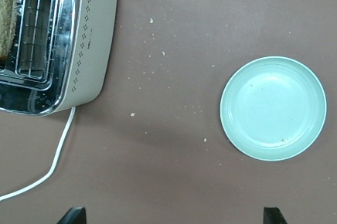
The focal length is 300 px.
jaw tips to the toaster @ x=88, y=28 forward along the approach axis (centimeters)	29
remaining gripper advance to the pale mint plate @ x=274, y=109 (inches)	16
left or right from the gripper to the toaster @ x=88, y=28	left
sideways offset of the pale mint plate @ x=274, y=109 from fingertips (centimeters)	16 right
